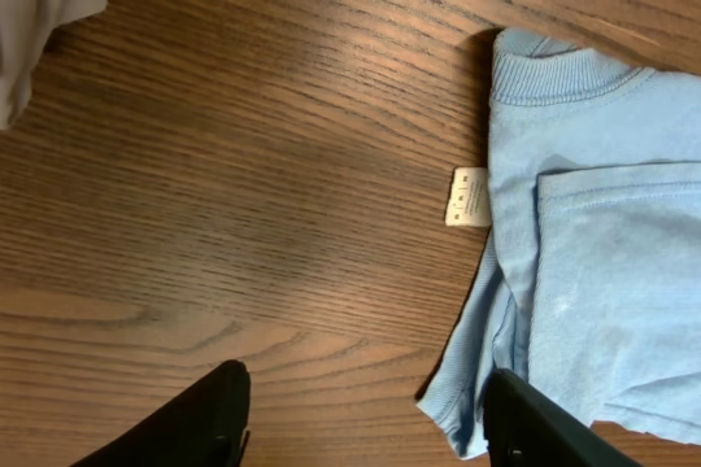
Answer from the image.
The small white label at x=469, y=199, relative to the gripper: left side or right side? Easy: right.
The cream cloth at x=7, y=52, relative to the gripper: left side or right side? Easy: left.
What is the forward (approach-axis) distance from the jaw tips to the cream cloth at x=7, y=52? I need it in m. That'd be 0.04 meters.
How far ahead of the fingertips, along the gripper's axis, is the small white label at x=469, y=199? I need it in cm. About 10 centimeters, forward only.
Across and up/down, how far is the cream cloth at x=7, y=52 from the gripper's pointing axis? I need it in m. You'd move 0.08 meters to the left and 0.07 meters up.
